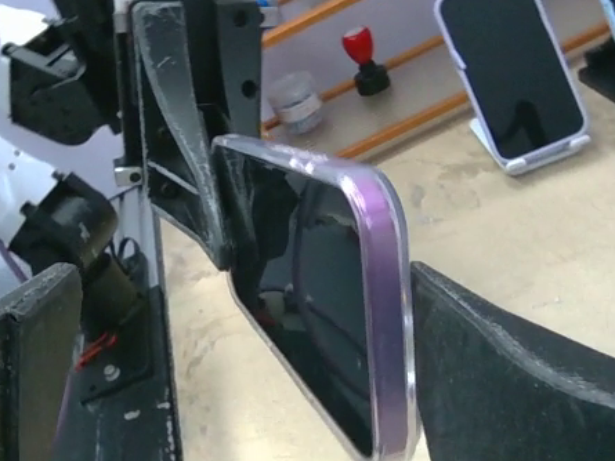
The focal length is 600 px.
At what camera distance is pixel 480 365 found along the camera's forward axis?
3.97 inches

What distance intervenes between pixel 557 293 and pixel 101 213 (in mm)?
365

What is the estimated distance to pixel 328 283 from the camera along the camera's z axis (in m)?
0.17

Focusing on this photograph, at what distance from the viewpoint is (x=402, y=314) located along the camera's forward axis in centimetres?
13.8

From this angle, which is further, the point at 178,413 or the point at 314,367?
the point at 178,413

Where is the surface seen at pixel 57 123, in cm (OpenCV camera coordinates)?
(-16.7, -7.1, 38.2)

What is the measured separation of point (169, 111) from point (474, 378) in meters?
0.20

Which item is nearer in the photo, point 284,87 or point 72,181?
point 72,181

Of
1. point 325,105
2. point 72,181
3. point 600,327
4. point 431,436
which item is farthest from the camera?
point 325,105

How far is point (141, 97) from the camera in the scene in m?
0.27

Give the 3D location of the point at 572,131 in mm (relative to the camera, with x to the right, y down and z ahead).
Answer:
(212, -80, 505)

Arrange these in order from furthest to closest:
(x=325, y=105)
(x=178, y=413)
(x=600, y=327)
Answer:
(x=325, y=105)
(x=178, y=413)
(x=600, y=327)

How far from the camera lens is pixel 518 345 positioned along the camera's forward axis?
0.311 ft

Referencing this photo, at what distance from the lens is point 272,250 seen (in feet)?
0.69

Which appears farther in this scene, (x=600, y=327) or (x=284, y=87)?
(x=284, y=87)

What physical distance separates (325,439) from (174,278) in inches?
11.10

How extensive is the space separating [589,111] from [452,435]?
525 millimetres

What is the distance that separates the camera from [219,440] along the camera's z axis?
1.394ft

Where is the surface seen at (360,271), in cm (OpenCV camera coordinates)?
(1.2, 1.0, 14.6)

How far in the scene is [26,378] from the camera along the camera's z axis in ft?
0.35

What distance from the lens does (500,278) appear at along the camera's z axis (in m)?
0.45

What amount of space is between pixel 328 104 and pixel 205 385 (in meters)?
0.43

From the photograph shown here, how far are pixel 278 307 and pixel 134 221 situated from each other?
576 millimetres
